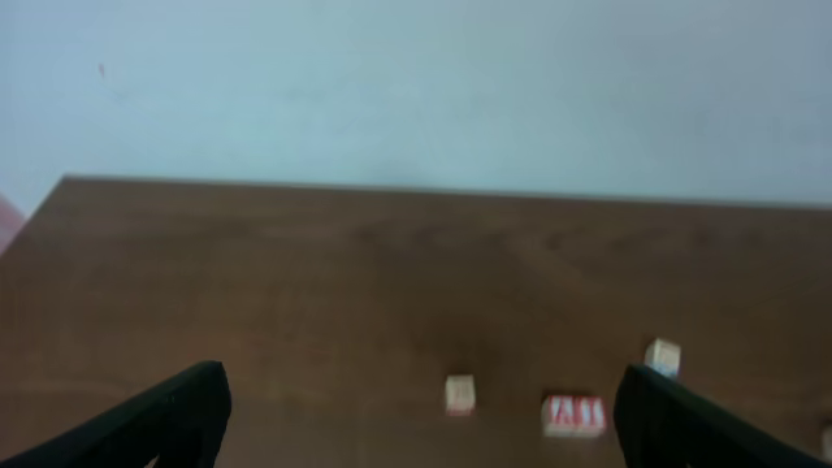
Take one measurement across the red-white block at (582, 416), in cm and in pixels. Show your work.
Physical size ≈ 6.8 cm
Edges: (542, 415), (604, 417)
Apparent size = √((604 − 542)² + (417 − 415)²) = 62 px
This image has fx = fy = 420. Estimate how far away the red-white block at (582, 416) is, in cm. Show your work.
Distance from the camera = focal length × physical size ÷ apparent size = 420 × 6.8 ÷ 62 = 46.1 cm
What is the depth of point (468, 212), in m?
0.69
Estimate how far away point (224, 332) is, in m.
0.55
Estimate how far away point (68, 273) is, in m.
0.59
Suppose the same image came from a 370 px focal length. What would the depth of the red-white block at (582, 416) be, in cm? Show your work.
Distance from the camera = focal length × physical size ÷ apparent size = 370 × 6.8 ÷ 62 = 40.6 cm
